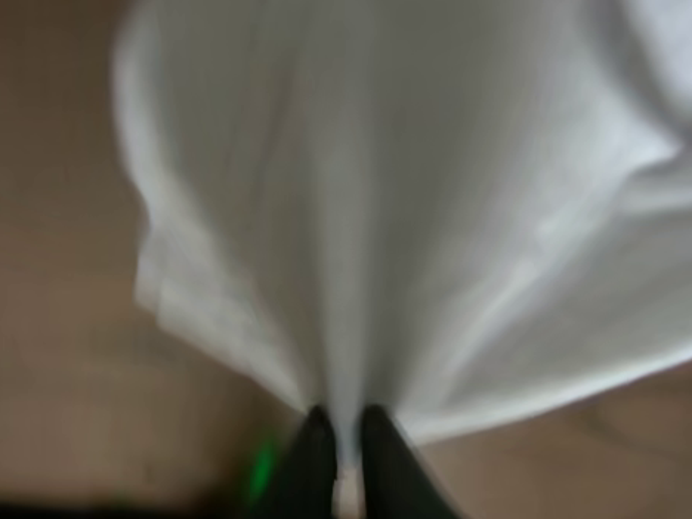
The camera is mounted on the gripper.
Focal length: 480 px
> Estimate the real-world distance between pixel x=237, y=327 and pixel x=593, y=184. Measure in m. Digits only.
0.143
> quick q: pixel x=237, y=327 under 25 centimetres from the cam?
Yes.
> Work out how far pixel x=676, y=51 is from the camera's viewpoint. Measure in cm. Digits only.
12.8
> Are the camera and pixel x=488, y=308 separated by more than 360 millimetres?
No.
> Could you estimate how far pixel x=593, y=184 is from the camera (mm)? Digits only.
154
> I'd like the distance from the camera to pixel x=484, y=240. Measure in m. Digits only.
0.169
